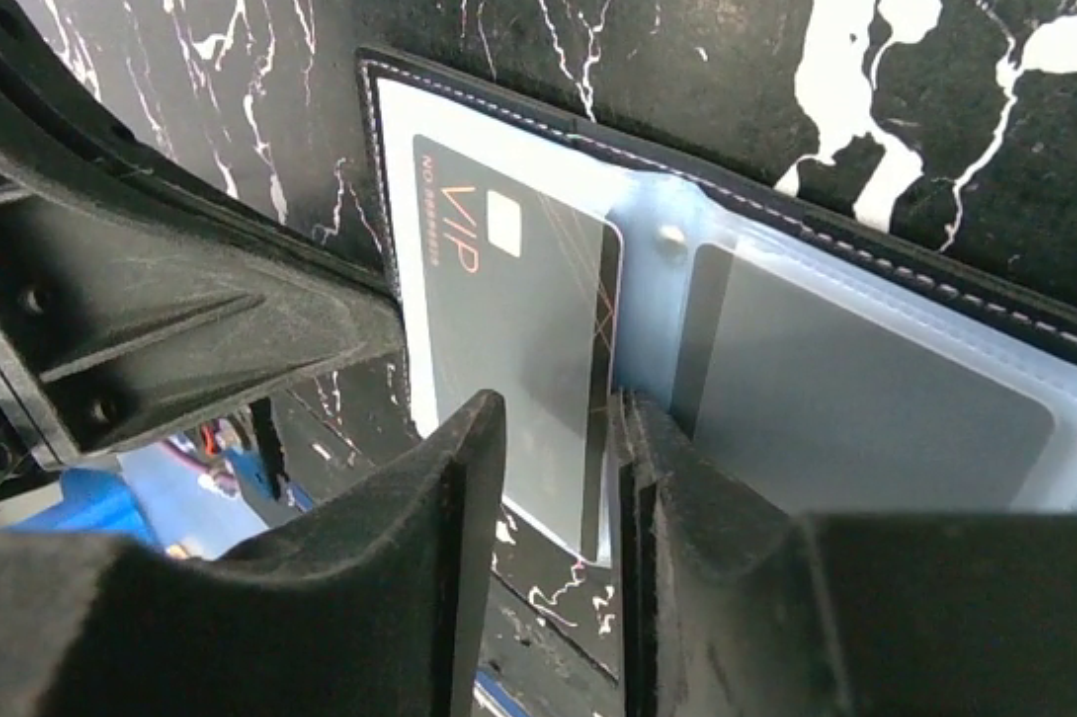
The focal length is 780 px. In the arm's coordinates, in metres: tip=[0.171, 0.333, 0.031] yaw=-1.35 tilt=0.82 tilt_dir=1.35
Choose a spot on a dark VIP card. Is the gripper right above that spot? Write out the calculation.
Dark VIP card: at (508, 328)
Going straight down, the gripper lands at: (569, 394)
Error right in the picture ~ -0.017 m
Error up in the picture ~ 0.008 m
Picture right, in the arm's axes = (cos(yaw), sin(yaw)) = (cos(-1.35), sin(-1.35)) = (0.219, -0.976)
Picture up, in the arm's axes = (-sin(yaw), cos(yaw)) = (0.976, 0.219)
Move = error right * picture right + error up * picture up = -0.017 * (0.219, -0.976) + 0.008 * (0.976, 0.219) = (0.004, 0.018) m
Goal = tip + move = (0.171, 0.333) + (0.004, 0.018) = (0.175, 0.351) m
Length of the move = sqrt(0.004**2 + 0.018**2) = 0.018 m
Lined up (within 0.02 m)? 0.018 < 0.02, so yes
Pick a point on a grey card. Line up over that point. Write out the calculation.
Grey card: at (864, 398)
Going straight down, the gripper lands at: (569, 394)
Error right in the picture ~ 0.054 m
Error up in the picture ~ 0.026 m
Picture right, in the arm's axes = (cos(yaw), sin(yaw)) = (cos(-1.35), sin(-1.35)) = (0.219, -0.976)
Picture up, in the arm's axes = (-sin(yaw), cos(yaw)) = (0.976, 0.219)
Move = error right * picture right + error up * picture up = 0.054 * (0.219, -0.976) + 0.026 * (0.976, 0.219) = (0.037, -0.047) m
Goal = tip + move = (0.171, 0.333) + (0.037, -0.047) = (0.208, 0.286) m
Length of the move = sqrt(0.037**2 + (-0.047)**2) = 0.060 m
Lined up to begin with (within 0.02 m)? 0.060 >= 0.02, so no
